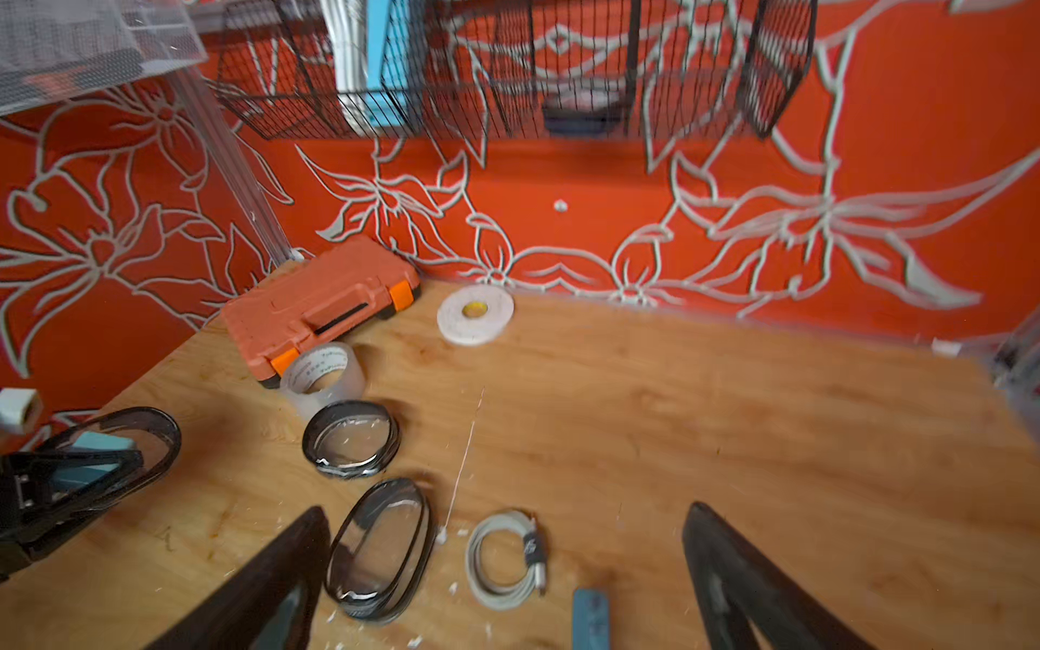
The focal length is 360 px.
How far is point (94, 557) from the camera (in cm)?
37.6
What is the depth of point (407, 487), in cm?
37.4
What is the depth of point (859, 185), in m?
0.417
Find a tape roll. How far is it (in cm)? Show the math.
Position in the image: (474, 312)
Edges: (437, 315), (512, 315)
Apparent size = 512 - 437 = 75 px
Actual size: about 12.2 cm
Distance = focal length * actual size / apparent size = 360 * 12.2 / 75 = 58.6 cm
